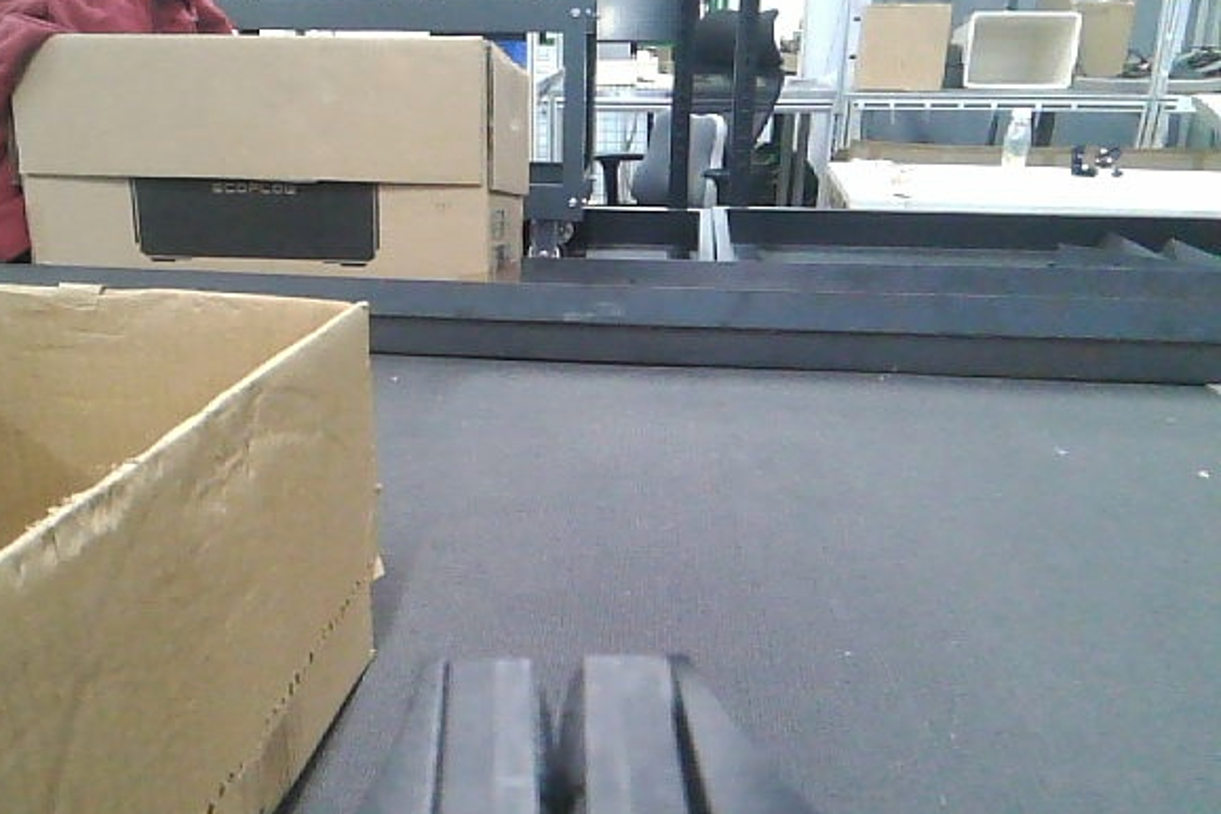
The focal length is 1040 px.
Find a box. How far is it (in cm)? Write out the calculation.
Location: (243, 152)
Opposite edges: (19, 152), (527, 159)
Apparent span = sqrt((527 - 19)^2 + (159 - 152)^2) = 508 px
Physical span ≈ 48.3 cm
Depth = focal length * physical span / apparent span = 1040 * 48.3 / 508 = 98.9 cm
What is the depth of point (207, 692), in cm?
34.4
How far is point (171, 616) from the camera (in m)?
0.315
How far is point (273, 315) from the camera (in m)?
0.485
